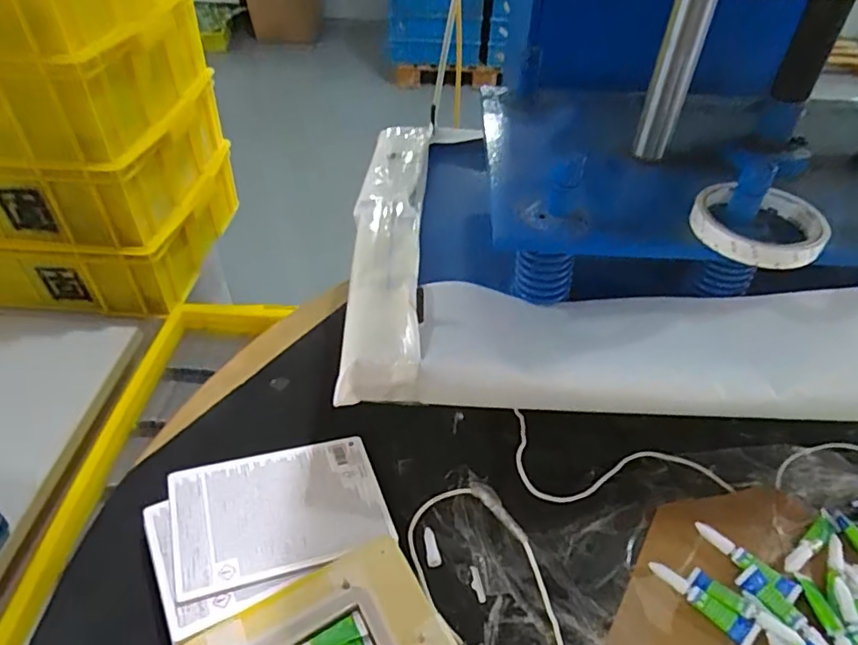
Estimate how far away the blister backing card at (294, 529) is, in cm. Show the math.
Edges: (172, 541), (378, 482)
Physical span ≈ 18.0 cm
Apparent span = √((378 − 172)² + (541 − 482)²) = 214 px
Focal length ≈ 570 px
Distance = focal length × physical span ÷ apparent span = 570 × 18.0 ÷ 214 = 47.9 cm
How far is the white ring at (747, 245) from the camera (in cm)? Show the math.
Edges: (692, 204), (824, 247)
Physical span ≈ 10.2 cm
Apparent span = √((824 − 692)² + (247 − 204)²) = 139 px
Distance = focal length × physical span ÷ apparent span = 570 × 10.2 ÷ 139 = 41.8 cm
